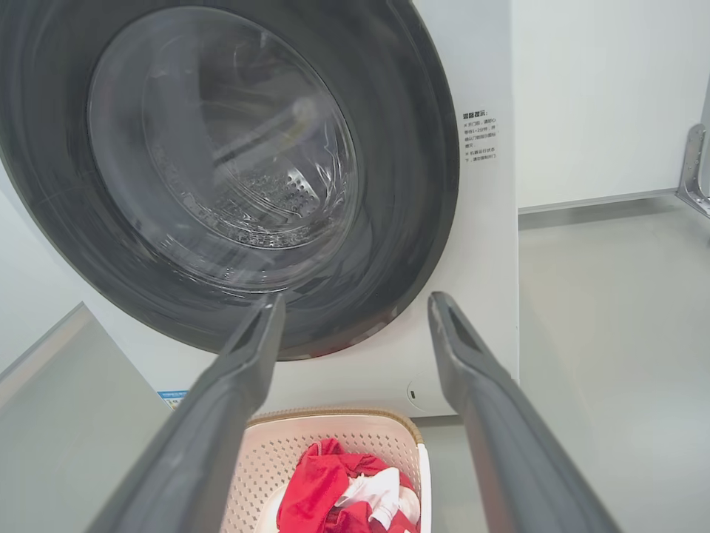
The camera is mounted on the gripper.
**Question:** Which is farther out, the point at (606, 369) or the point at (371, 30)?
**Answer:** point at (606, 369)

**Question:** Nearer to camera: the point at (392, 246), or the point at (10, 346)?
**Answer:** point at (392, 246)

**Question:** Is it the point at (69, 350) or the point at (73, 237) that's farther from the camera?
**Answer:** point at (69, 350)

